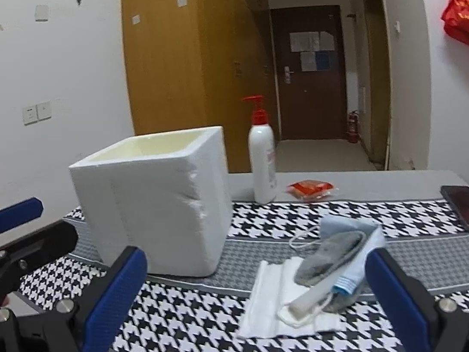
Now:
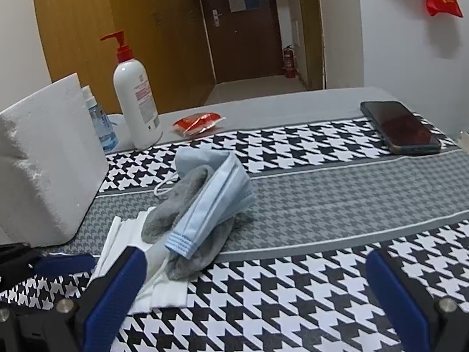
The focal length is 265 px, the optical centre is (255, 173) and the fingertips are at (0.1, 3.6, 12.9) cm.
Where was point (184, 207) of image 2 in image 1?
[339, 260]
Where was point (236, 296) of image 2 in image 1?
[376, 323]
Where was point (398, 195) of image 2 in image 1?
out of view
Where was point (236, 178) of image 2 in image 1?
[381, 242]
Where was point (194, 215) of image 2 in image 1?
[358, 266]
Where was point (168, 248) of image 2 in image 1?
[338, 288]
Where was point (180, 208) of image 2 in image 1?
[334, 260]
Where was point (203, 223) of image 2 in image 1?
[362, 272]
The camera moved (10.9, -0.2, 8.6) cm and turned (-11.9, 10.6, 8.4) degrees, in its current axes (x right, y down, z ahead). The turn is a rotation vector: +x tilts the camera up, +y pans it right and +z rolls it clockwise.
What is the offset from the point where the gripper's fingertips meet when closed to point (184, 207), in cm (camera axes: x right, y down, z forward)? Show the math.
Same point in image 1: (339, 260)
Lens distortion: too large to triangulate
Estimated depth ~ 22.0 cm
Right of the camera ~ -6.1 cm
Down from the camera ~ 2.9 cm
Offset = (right, down, depth) - fingertips = (-6.1, 2.9, 22.0) - (0.1, 3.6, 12.9) = (-6.2, -0.7, 9.1) cm
If I closed now, would that point be between the fingertips? no
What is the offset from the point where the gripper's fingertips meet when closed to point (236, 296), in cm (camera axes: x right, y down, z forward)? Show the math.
Same point in image 1: (376, 323)
Lens distortion: too large to triangulate
Estimated depth ~ 17.5 cm
Right of the camera ~ -1.3 cm
Down from the camera ~ 8.8 cm
Offset = (right, down, depth) - fingertips = (-1.3, 8.8, 17.5) - (0.1, 3.6, 12.9) = (-1.4, 5.2, 4.6) cm
If I closed now, would that point be between the fingertips? no
